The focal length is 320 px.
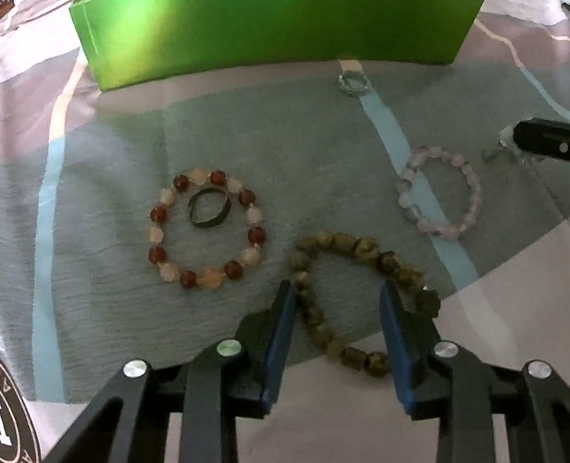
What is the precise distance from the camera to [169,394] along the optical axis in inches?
2.83

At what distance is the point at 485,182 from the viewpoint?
16.1cm

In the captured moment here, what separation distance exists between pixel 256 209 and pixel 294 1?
0.403 feet

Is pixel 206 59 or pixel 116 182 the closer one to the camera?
pixel 116 182

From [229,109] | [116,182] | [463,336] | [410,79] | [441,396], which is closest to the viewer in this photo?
[441,396]

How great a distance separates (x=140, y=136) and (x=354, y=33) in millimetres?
150

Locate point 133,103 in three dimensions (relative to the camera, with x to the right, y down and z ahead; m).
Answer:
(-0.101, -0.078, 0.175)

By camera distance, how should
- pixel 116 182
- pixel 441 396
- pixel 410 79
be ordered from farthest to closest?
pixel 410 79
pixel 116 182
pixel 441 396

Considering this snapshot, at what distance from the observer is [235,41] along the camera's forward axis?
171 millimetres

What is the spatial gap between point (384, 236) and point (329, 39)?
13.5 centimetres

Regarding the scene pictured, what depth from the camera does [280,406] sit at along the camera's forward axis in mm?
113

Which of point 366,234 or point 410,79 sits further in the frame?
point 410,79

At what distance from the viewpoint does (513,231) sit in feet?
0.485

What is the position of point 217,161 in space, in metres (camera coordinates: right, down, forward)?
(-0.035, -0.036, 0.159)

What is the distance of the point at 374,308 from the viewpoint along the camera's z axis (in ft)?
0.430

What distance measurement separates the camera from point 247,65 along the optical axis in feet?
0.625

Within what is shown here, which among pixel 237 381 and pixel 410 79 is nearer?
pixel 237 381

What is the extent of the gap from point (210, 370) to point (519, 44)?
0.426 m

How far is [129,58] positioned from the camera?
162 millimetres

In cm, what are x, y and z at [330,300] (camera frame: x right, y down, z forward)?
(1.9, 2.9, 13.2)

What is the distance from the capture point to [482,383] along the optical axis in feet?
0.191

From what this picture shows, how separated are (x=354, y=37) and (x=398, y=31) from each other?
0.033m

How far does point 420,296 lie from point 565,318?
0.102 m
